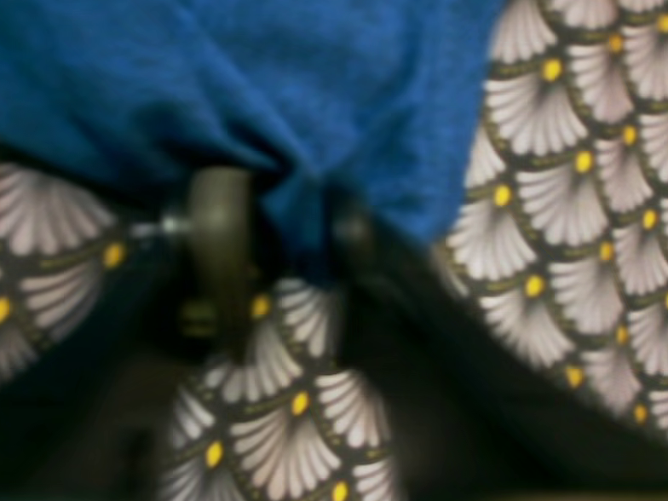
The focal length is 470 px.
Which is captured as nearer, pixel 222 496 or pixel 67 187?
pixel 67 187

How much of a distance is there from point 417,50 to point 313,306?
7.3 cm

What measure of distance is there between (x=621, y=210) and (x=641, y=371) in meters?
0.054

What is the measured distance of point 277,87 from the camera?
0.367 ft

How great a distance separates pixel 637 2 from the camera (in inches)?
6.16

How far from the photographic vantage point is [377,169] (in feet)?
0.398

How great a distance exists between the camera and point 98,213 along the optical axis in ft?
0.342

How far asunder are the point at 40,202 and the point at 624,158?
0.171m

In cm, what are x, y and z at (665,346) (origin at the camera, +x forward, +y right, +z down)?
(16.9, 11.0, 3.2)

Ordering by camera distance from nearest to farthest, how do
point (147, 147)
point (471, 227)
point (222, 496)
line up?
1. point (147, 147)
2. point (222, 496)
3. point (471, 227)

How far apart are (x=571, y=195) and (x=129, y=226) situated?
131 mm

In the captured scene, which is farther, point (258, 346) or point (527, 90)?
point (527, 90)

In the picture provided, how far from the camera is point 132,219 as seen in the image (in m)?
0.106

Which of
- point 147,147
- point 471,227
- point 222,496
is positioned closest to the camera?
point 147,147

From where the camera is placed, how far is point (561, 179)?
15.2 cm

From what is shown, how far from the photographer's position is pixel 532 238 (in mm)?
150

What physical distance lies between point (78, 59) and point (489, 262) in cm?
12.2

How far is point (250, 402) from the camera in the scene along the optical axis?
124 millimetres

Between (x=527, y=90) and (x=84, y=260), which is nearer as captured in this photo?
(x=84, y=260)

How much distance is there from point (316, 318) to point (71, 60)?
86 millimetres

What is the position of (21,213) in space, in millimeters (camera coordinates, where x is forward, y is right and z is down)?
(99, -71, -8)

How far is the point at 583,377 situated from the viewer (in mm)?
158

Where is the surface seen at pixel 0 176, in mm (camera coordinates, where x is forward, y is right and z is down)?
(97, -75, -17)
